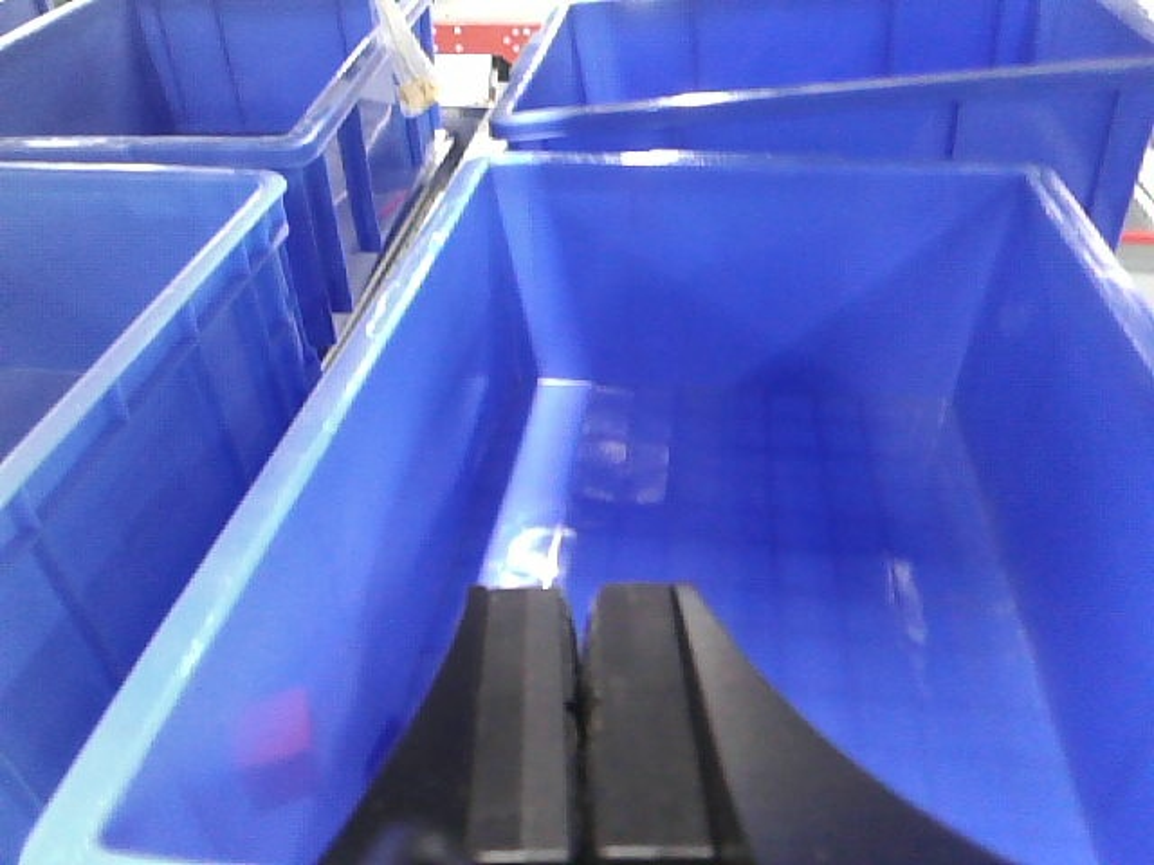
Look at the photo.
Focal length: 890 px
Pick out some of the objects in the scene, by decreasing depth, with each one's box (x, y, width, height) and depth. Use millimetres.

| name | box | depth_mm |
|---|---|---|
| blue plastic bin | [0, 0, 433, 348] | 966 |
| blue plastic bin | [22, 155, 1132, 710] | 599 |
| blue plastic bin | [492, 0, 662, 241] | 583 |
| blue plastic bin | [0, 164, 317, 697] | 419 |

